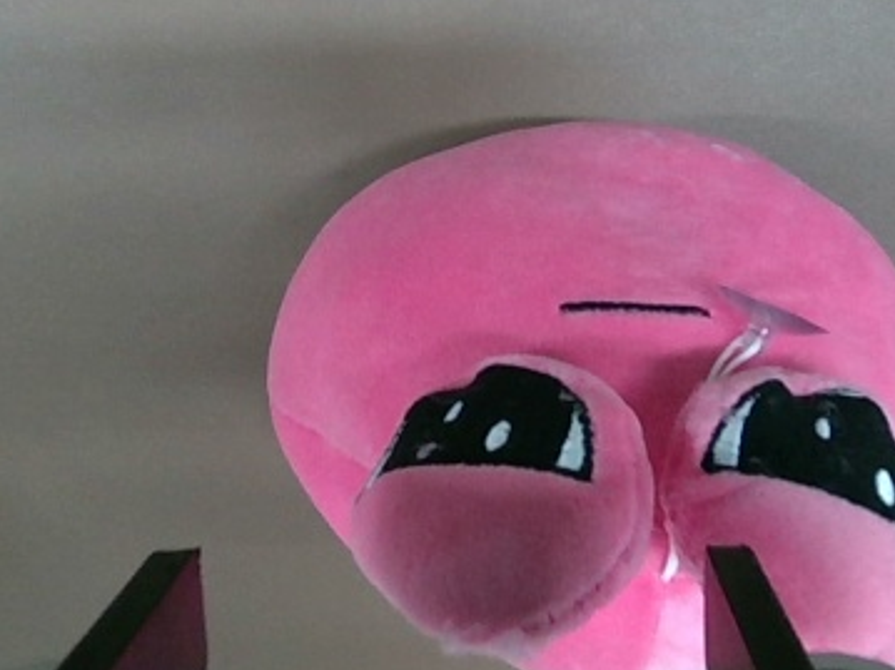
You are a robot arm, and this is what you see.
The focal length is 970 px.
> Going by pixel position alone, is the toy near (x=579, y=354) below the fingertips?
No
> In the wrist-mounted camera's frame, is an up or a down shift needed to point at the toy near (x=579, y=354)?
up
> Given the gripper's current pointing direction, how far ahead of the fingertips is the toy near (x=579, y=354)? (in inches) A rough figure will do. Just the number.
2
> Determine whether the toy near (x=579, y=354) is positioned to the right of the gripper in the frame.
Yes
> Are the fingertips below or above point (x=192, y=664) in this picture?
Above
